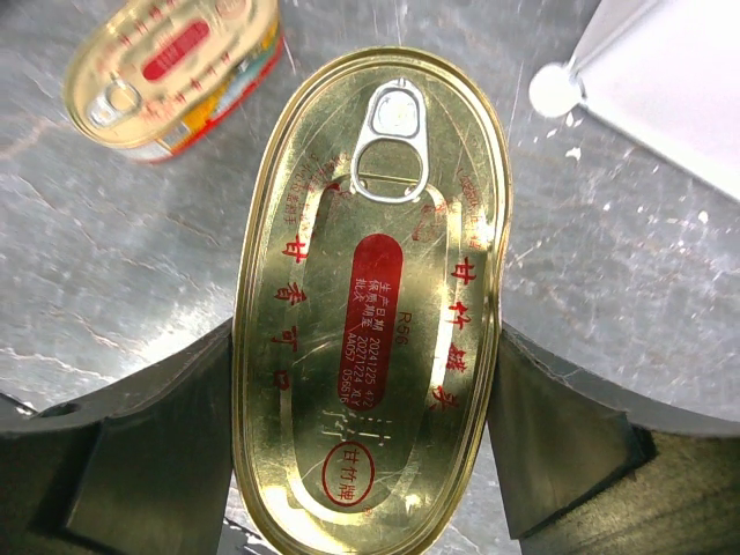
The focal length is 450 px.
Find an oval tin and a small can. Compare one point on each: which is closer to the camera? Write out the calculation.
Oval tin: pixel (368, 318), depth ~ 12.3 cm
Small can: pixel (165, 69), depth ~ 27.1 cm
Depths: 12.3 < 27.1
Answer: oval tin
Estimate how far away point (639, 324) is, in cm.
33.3
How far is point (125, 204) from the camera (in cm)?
30.6
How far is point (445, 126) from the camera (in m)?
0.119
